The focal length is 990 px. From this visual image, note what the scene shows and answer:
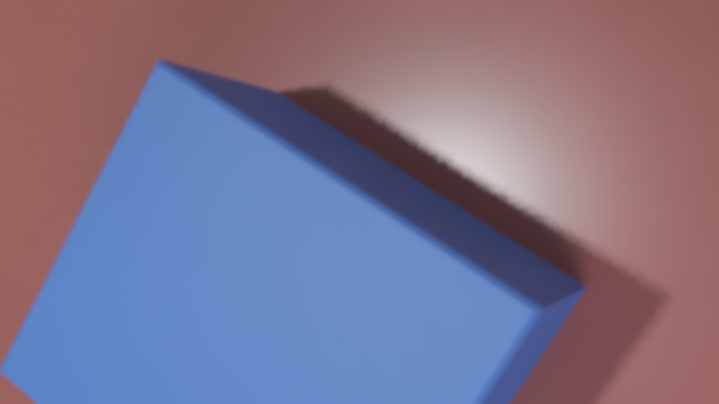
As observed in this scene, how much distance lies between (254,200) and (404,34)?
0.06 metres

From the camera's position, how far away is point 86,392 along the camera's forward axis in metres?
0.16

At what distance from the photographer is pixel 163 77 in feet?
0.52

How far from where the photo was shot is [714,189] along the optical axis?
0.569ft

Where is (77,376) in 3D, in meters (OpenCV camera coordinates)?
(-0.047, 0.029, 0.162)

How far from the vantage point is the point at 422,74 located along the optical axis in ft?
0.63

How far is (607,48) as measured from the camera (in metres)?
0.18

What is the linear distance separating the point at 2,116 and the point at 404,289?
0.414ft

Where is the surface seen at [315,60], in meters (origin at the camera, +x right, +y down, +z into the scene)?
(-0.009, -0.028, 0.199)

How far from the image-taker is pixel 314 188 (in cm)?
14.8

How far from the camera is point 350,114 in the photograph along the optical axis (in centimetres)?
19.6

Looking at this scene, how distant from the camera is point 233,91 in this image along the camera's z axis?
0.17 metres
